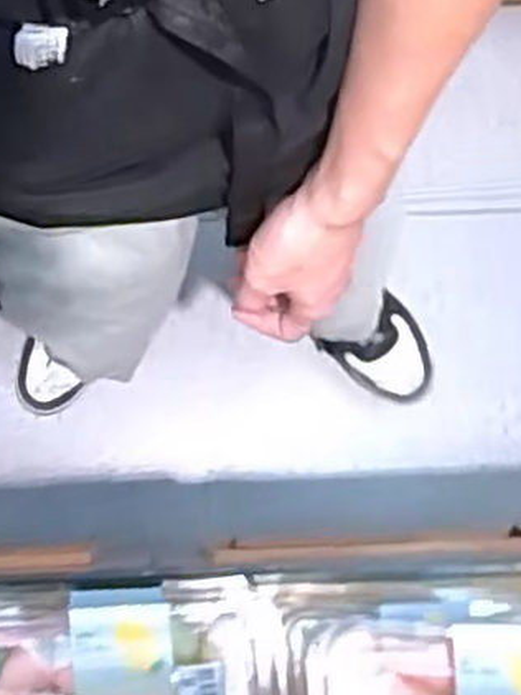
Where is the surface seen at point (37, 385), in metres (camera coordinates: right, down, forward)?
(-0.268, 0.045, 1.201)

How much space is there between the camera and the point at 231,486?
123.2cm

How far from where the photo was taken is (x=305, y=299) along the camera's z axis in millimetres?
552

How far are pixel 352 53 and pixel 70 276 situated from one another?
30.2 cm

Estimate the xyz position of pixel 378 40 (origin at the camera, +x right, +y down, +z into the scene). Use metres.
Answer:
(0.049, -0.127, 0.412)

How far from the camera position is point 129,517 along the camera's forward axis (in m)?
1.220

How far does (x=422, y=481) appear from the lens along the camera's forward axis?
1.277 metres

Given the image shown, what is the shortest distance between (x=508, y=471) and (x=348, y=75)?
35.99 inches

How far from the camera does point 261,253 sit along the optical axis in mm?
534

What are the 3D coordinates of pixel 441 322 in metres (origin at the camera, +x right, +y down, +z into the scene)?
(0.228, -0.036, 1.335)

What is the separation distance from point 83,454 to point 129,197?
0.761 m

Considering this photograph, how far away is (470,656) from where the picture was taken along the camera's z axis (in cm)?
58.8

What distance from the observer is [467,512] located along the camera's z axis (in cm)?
126.5

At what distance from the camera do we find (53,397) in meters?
1.220

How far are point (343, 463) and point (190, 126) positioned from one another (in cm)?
85.5

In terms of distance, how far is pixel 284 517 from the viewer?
1233 millimetres

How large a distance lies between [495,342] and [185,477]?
432 millimetres
